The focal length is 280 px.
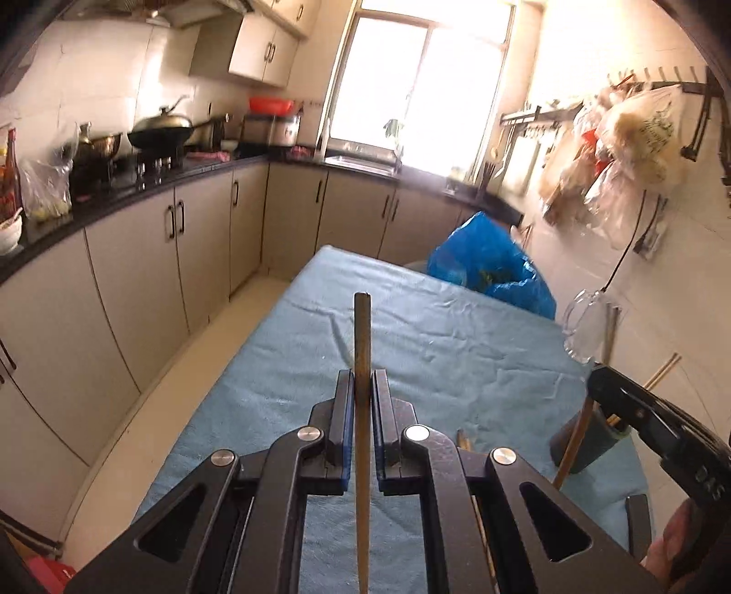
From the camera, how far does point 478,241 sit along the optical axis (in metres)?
0.802

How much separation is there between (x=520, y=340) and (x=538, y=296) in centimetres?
27.9

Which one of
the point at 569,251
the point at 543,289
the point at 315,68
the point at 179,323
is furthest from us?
the point at 315,68

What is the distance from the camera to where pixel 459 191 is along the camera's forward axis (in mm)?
1622

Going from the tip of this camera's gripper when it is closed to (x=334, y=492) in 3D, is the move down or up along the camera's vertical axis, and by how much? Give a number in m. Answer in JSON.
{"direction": "down", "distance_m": 0.018}

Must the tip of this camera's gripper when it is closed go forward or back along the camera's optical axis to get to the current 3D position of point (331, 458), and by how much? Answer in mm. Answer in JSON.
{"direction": "back", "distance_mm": 58}

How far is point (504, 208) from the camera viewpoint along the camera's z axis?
4.842 feet

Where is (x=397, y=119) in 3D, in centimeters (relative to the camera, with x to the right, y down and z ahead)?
(21.4, -115.2, 145.6)

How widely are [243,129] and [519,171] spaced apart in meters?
1.625

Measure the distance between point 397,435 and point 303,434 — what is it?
0.094 feet

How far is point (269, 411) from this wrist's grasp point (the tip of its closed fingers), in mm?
179

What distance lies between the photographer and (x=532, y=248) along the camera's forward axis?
1139 millimetres

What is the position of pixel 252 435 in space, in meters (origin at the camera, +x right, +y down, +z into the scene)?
(-0.106, 0.124, 0.235)

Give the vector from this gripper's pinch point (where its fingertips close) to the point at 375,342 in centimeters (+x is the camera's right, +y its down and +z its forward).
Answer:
(1.8, 1.7, 26.5)

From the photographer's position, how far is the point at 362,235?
5.046ft

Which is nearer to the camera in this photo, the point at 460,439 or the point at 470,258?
the point at 460,439

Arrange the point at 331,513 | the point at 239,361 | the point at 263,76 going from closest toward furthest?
the point at 331,513
the point at 239,361
the point at 263,76

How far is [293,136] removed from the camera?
53.88 inches

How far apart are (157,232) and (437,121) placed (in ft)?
6.114

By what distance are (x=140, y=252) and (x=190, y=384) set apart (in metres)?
0.584

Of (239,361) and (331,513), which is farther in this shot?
(239,361)

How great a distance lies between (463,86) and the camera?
1.448m

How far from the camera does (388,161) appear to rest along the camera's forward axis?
175.3 centimetres

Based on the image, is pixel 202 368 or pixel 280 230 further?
pixel 280 230

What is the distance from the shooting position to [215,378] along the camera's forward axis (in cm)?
105.2

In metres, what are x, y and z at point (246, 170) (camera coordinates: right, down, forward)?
(-0.572, -0.669, 1.183)

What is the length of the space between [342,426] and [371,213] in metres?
1.482
